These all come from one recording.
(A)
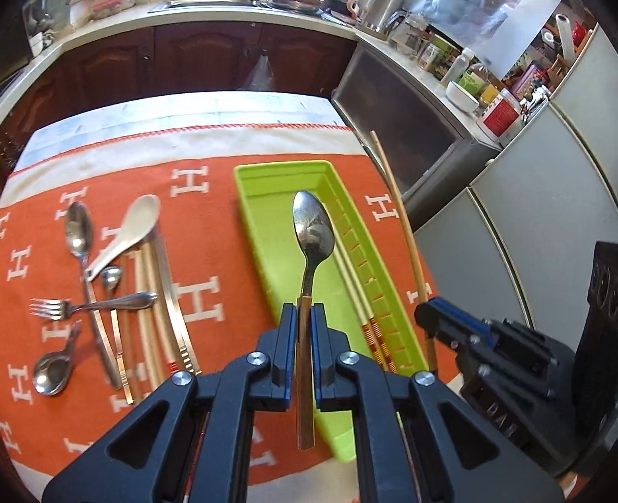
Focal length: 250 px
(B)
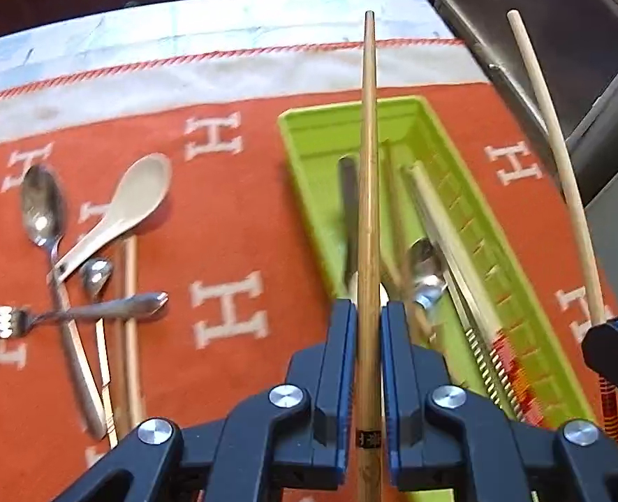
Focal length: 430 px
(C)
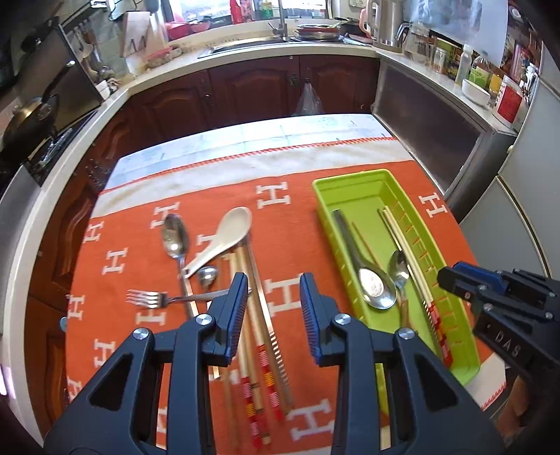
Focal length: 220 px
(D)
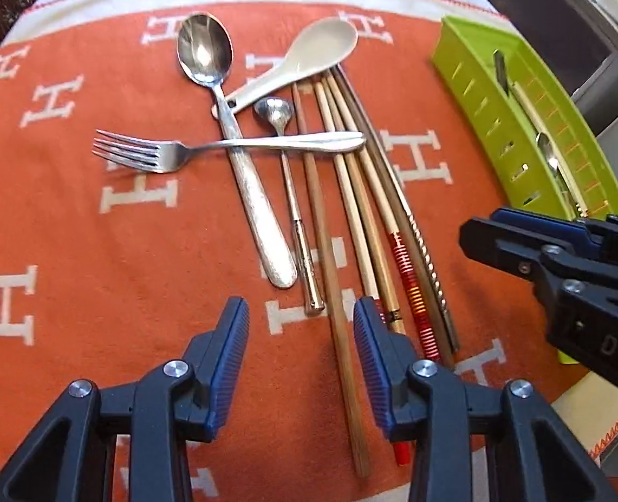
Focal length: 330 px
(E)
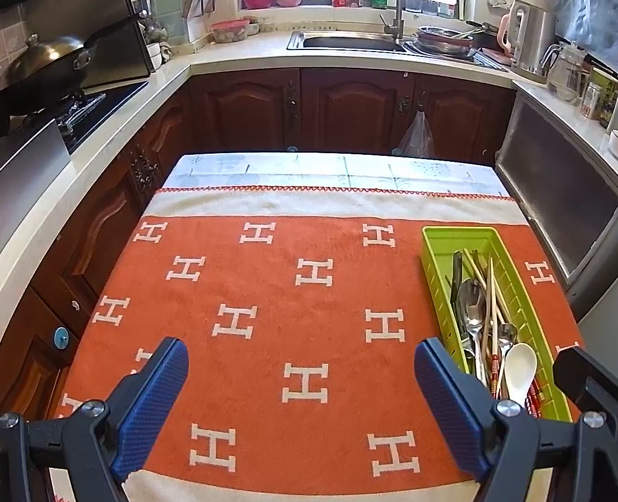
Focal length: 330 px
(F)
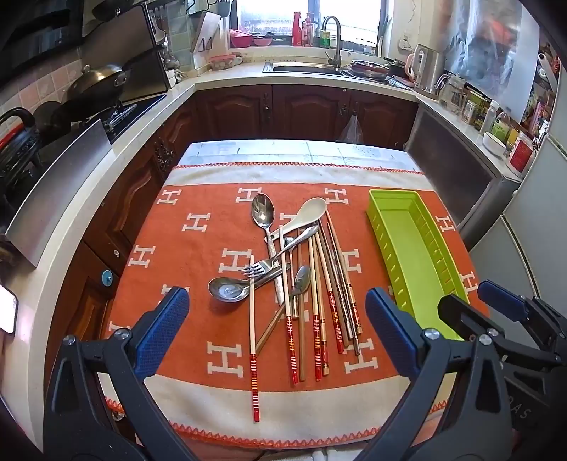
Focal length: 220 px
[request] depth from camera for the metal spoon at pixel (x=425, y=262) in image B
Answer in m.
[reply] 0.284
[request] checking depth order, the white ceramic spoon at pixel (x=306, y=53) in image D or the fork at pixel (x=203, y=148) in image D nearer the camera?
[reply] fork
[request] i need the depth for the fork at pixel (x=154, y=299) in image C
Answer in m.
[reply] 0.232
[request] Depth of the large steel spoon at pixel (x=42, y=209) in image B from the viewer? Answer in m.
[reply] 0.280
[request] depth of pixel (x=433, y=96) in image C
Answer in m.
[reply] 0.489
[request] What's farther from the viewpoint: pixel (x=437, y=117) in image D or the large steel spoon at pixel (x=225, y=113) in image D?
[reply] pixel (x=437, y=117) in image D
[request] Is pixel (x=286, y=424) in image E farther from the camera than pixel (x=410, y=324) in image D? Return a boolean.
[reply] true
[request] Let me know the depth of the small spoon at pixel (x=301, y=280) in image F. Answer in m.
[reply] 0.298
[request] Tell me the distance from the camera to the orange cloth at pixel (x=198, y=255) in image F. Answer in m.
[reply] 0.336
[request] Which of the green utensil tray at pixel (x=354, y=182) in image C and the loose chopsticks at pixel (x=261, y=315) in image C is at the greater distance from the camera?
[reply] green utensil tray
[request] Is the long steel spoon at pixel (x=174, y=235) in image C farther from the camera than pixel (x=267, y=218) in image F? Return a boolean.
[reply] false
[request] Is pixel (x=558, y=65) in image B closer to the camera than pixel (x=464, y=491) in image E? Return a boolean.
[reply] false
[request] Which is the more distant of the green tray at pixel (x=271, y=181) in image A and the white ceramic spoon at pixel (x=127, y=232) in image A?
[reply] green tray
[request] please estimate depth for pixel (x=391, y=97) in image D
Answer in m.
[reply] 0.224
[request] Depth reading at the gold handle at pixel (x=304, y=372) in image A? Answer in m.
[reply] 0.107
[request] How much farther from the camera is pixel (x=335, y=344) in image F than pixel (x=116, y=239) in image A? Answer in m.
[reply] 0.048
